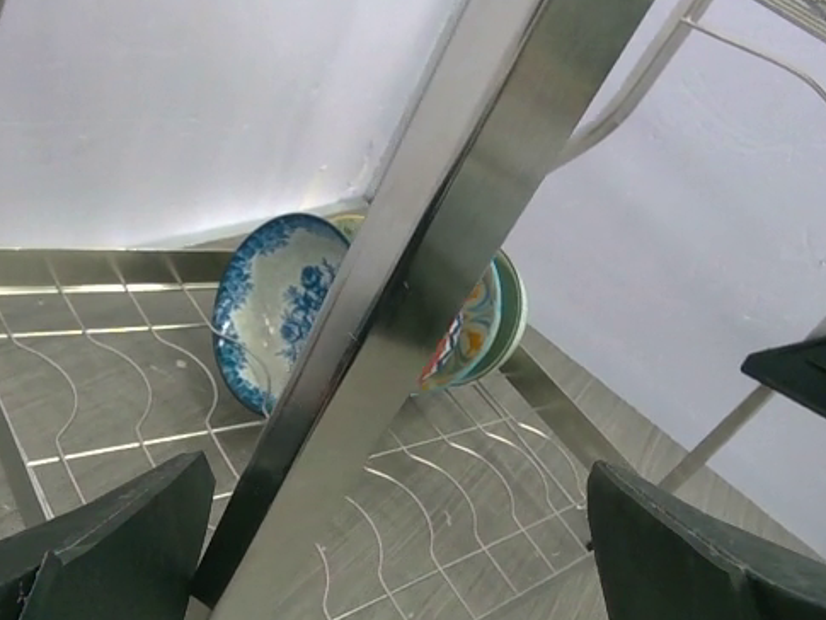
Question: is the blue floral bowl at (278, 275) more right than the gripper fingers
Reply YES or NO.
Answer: NO

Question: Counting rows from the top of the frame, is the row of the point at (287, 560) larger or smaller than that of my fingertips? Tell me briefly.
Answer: The row number is larger for the point at (287, 560).

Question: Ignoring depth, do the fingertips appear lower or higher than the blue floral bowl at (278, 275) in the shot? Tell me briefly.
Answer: The fingertips are lower in the shot.

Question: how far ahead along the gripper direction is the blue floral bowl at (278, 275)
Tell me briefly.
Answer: Approx. 23.4 centimeters.

